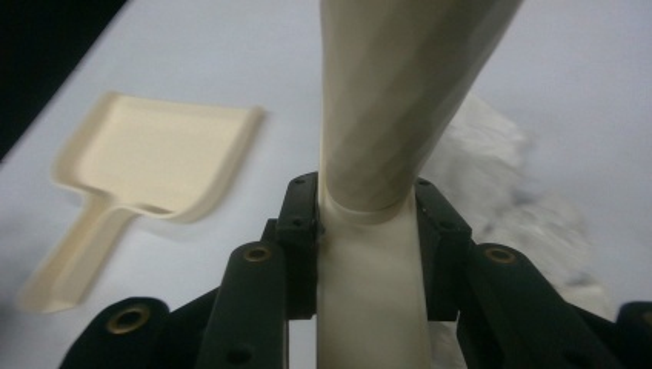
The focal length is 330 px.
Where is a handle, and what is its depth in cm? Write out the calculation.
Pixel: (62, 280)
Endpoints: (40, 311), (114, 207)
Size in the image = √((114 − 40)² + (311 − 207)²) = 128 px
Real size ≈ 8.3 cm
Depth = focal length × real size / size in the image = 330 × 8.3 / 128 = 21.4 cm
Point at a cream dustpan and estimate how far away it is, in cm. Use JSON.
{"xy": [153, 152], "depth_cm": 27.1}
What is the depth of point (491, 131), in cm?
19.5
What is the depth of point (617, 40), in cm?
19.7
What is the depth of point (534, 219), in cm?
16.7
